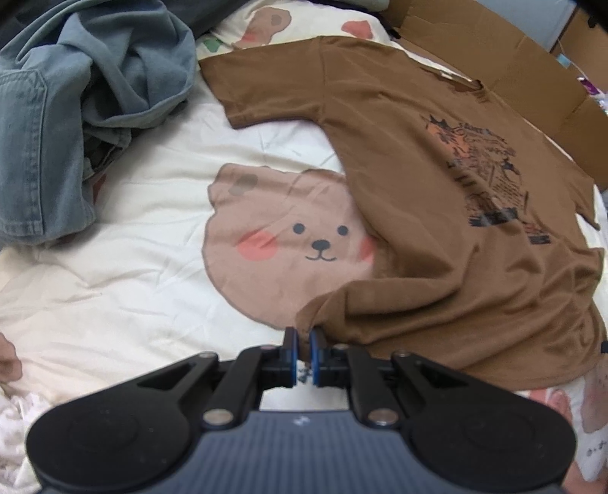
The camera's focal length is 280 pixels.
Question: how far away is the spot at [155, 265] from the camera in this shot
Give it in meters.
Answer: Around 0.21 meters.

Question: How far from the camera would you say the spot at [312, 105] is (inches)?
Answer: Around 12 inches.

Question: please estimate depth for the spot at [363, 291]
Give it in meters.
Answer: Around 0.19 meters.

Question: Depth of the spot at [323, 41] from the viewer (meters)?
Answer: Around 0.35 meters.

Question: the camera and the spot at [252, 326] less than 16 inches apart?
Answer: Yep.

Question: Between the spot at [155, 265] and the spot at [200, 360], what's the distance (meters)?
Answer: Around 0.16 meters.

